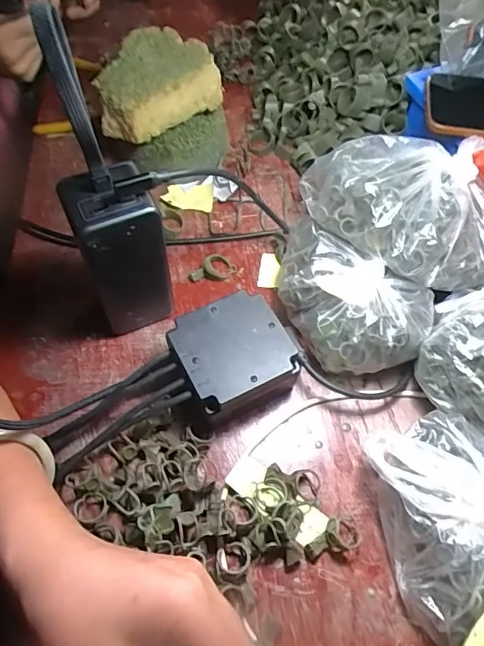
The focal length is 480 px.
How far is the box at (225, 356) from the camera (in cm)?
36.1
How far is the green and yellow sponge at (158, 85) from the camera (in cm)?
43.3
